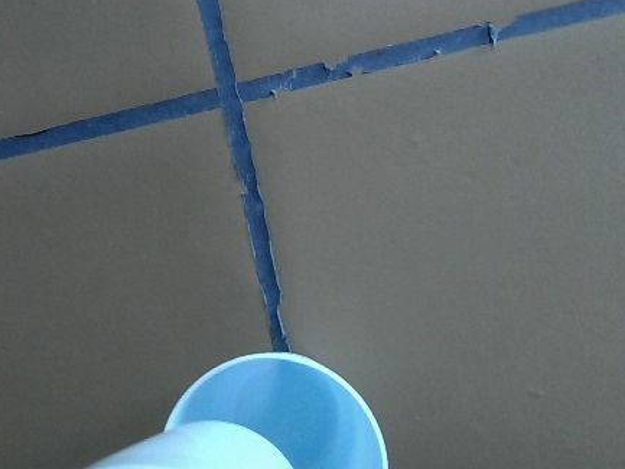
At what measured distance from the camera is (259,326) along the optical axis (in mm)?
309

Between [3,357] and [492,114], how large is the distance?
257 millimetres

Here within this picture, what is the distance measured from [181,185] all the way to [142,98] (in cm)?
4.6

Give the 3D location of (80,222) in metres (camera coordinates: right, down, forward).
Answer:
(-0.111, -0.006, 0.312)

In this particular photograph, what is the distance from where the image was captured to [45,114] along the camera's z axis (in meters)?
0.314

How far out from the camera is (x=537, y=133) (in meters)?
0.314

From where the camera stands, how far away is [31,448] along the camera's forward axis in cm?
30.6

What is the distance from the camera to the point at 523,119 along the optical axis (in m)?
0.314

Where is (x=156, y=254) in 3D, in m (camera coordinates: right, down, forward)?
(-0.074, 0.010, 0.311)

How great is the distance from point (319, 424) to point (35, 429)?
0.134m

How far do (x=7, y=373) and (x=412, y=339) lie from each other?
19.1 centimetres

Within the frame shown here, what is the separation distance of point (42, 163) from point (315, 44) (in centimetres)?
14.2

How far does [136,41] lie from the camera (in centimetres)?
31.6

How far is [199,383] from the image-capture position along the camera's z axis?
23.4 cm

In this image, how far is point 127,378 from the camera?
1.011 ft

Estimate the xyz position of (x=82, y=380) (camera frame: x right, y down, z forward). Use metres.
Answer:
(-0.108, 0.069, 0.308)

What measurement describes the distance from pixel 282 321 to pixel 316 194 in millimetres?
61

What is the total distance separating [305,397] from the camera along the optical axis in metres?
0.303
